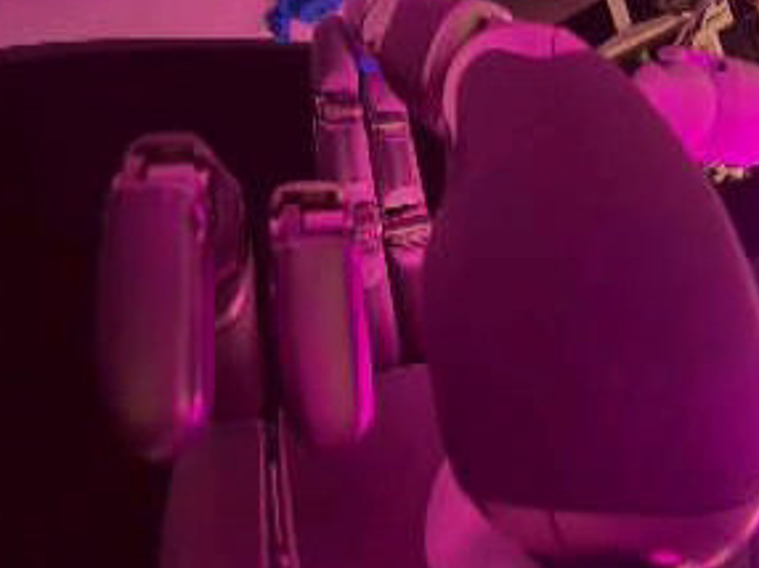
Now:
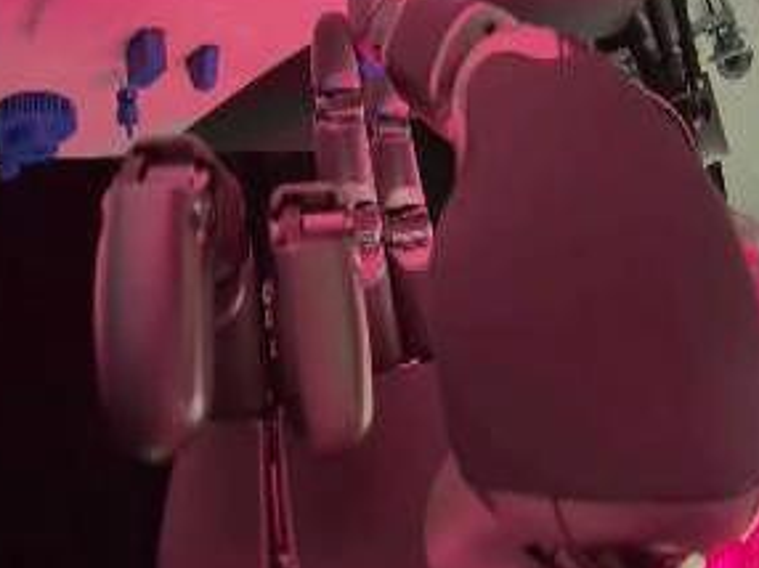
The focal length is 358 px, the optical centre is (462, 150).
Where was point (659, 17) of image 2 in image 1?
out of view
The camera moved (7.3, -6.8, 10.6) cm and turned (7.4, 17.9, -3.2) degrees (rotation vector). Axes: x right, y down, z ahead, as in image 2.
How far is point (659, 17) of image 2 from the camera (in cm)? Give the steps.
Match in image 1: out of view, so can't triangulate
Depth by eye ≈ 53.0 cm
